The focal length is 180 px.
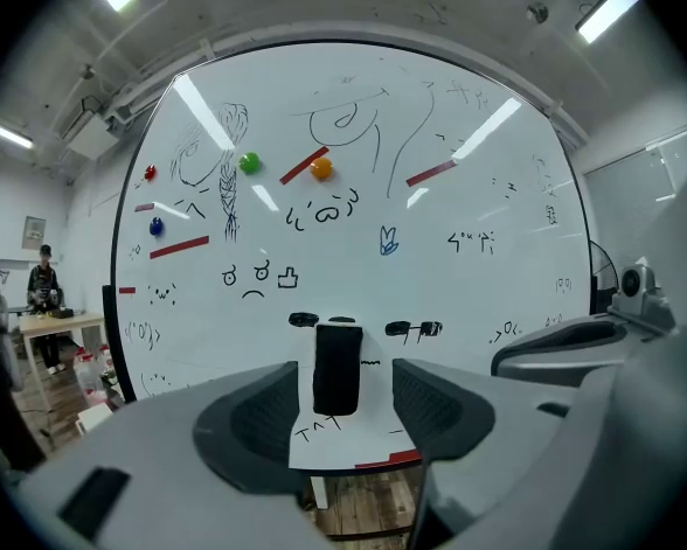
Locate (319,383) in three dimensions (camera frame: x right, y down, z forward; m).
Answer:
(-0.026, 0.119, 0.174)

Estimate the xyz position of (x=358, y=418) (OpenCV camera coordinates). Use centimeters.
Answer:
(2.1, 20.5, 21.0)

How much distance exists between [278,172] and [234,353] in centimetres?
25.2

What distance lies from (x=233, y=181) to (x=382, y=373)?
334 millimetres

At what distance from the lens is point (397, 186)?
0.219 meters

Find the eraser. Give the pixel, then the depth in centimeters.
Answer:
[337,368], 17.7 centimeters

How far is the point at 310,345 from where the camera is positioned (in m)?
0.210

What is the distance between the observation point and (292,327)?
20.9 cm

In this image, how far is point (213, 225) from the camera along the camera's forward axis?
20.6 cm

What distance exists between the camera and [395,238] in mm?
217

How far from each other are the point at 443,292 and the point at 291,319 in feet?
0.662

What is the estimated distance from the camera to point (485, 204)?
0.743 feet

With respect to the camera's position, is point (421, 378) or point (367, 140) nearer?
point (421, 378)

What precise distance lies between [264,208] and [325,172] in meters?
0.091

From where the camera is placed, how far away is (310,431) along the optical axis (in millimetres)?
206

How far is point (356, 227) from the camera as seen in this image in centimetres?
21.5

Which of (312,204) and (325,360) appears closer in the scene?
(325,360)

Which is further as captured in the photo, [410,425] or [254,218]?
[254,218]
